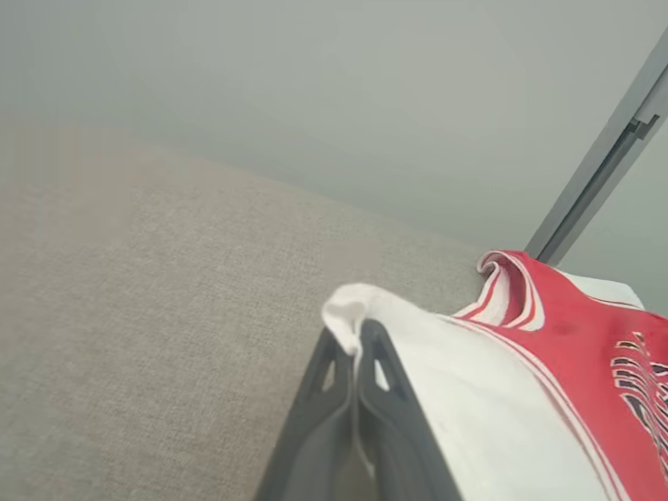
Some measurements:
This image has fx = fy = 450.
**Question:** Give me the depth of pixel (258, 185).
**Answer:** ~0.387 m

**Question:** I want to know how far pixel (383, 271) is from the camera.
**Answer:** ~0.317 m

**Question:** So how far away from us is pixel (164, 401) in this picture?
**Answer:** ~0.187 m

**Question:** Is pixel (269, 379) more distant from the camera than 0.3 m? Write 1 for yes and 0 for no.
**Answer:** 0

